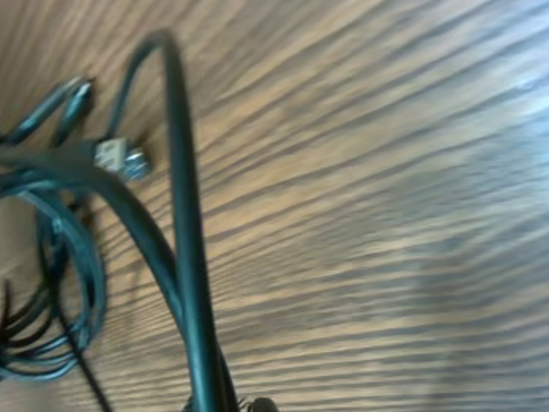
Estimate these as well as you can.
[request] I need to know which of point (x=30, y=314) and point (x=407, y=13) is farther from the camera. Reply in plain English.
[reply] The more distant is point (x=30, y=314).
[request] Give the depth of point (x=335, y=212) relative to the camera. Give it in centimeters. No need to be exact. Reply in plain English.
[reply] It's 16 cm away.
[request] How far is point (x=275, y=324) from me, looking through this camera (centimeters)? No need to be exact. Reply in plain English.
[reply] 18 cm or so.
